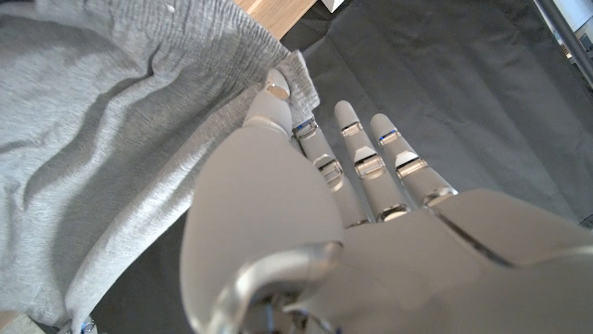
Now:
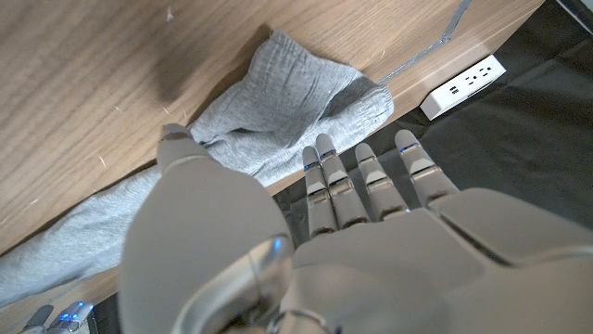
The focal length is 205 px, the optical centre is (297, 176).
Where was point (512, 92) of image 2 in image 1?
out of view
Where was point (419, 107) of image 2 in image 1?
[319, 0]
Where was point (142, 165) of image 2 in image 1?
out of view
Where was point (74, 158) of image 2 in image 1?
out of view
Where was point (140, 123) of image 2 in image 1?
out of view
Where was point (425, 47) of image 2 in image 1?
out of view
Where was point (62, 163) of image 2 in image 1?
out of view
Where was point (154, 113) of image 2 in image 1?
out of view
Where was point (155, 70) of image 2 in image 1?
out of view
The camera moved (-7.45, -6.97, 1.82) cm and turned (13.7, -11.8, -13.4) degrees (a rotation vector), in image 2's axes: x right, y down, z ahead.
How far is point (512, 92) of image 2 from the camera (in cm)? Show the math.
In image 1: out of view, so can't triangulate
Depth by eye ≈ 48.5 cm
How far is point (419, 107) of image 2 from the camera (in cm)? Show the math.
In image 1: (319, 0)
Lens distortion: small, but non-square pixels can throw off triangulation
Depth by eye ≈ 53.3 cm
